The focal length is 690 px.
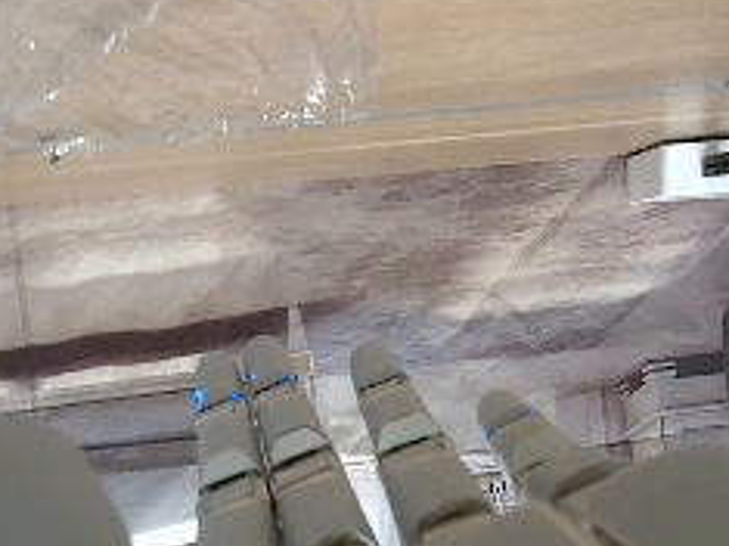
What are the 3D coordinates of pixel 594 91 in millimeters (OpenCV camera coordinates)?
(138, -102, 504)

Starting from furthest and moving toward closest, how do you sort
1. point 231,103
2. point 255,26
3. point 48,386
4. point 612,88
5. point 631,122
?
point 48,386 → point 631,122 → point 612,88 → point 231,103 → point 255,26

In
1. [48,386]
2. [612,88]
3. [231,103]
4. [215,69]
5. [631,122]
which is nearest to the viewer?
[215,69]

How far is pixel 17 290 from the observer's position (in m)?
0.731

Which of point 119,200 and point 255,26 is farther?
point 119,200

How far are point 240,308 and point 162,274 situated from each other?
0.309 ft

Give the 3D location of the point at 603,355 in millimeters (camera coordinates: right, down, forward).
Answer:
(233, 83, 771)

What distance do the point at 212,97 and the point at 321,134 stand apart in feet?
0.456

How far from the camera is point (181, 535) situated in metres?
0.711

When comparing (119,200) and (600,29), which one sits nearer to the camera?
(600,29)

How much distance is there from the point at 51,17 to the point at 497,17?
19.0 centimetres

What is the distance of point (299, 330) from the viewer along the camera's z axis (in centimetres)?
74.0

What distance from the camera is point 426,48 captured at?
37.0cm

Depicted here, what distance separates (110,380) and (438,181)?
40.5 cm

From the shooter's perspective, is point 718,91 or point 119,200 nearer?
point 718,91

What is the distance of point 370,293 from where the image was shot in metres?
0.751

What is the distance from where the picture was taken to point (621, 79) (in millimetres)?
476

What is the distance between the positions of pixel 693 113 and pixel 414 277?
0.266m

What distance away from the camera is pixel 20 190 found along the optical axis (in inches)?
25.34

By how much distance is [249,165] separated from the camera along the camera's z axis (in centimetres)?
63.4

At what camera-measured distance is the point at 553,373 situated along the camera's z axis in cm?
76.0

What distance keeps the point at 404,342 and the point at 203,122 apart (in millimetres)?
363

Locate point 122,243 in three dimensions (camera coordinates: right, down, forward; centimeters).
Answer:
(-27.3, -3.1, 74.4)
